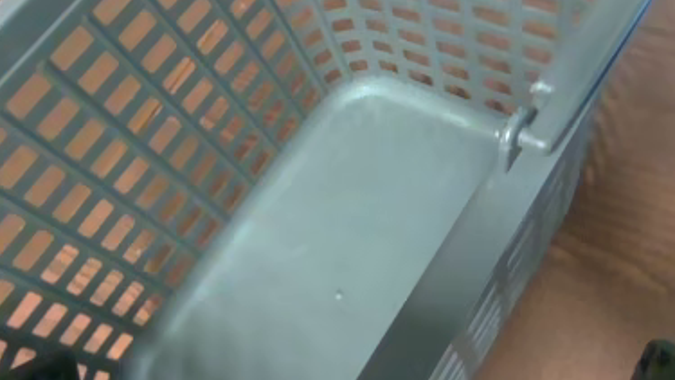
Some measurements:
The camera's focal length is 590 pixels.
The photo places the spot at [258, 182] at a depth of 50.1cm.
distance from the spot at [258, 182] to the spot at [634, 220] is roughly 29.7cm
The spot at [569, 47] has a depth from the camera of 17.0cm.
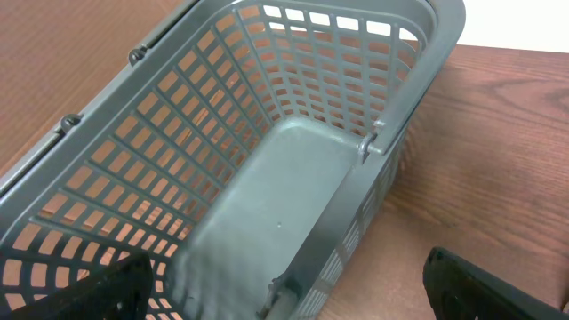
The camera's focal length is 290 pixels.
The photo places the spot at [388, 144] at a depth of 16.8cm.
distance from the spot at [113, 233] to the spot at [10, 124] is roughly 20.6cm
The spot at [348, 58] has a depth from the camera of 33.5cm.
